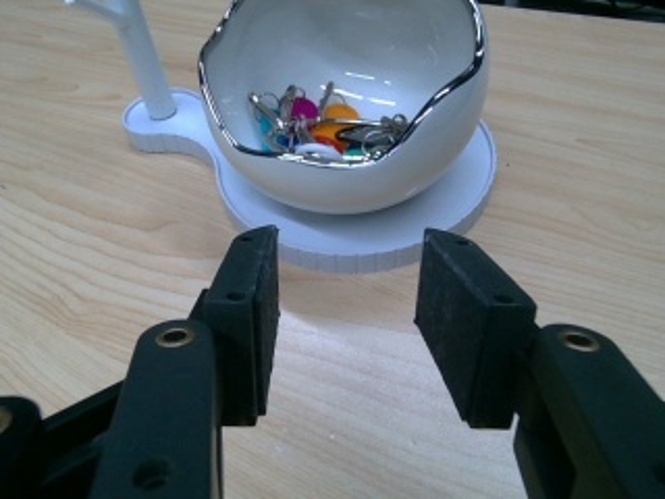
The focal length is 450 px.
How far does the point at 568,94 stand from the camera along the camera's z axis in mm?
322

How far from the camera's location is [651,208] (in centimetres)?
25.2

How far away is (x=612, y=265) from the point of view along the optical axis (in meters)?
0.23

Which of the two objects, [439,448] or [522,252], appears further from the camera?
[522,252]

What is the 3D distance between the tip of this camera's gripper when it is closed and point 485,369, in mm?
42

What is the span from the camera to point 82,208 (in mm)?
280

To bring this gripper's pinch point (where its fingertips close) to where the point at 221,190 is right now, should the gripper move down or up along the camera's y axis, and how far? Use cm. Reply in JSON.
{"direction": "up", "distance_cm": 4.3}

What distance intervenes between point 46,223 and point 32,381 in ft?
0.36

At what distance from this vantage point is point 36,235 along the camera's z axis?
26.8 centimetres

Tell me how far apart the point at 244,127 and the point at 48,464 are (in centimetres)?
19.7

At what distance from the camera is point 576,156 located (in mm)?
281

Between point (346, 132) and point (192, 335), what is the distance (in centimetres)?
20.7

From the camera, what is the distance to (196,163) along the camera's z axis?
300 millimetres

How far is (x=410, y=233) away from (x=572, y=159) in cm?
12.6

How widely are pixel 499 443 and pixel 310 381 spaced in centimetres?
8.1

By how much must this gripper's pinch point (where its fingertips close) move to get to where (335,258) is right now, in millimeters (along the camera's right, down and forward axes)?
(-2, -4, 116)

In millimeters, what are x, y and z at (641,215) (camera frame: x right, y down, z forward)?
(166, -19, 250)

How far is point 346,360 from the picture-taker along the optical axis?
20.6 centimetres

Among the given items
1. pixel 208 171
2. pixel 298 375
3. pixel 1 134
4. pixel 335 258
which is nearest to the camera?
pixel 298 375

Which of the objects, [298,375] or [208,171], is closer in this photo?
[298,375]

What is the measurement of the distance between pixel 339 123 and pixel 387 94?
3.2 cm

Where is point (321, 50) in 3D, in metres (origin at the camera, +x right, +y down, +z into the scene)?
(-0.007, -0.119, 0.271)

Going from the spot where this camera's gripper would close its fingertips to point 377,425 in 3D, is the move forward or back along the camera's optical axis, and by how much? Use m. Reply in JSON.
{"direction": "forward", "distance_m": 0.075}

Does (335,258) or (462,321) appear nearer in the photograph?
(462,321)

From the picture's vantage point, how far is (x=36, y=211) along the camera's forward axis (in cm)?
28.2

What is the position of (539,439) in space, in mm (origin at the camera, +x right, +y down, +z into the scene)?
(32, 30, 71)

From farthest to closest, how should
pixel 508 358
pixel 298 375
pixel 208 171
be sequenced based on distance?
pixel 208 171 > pixel 298 375 > pixel 508 358
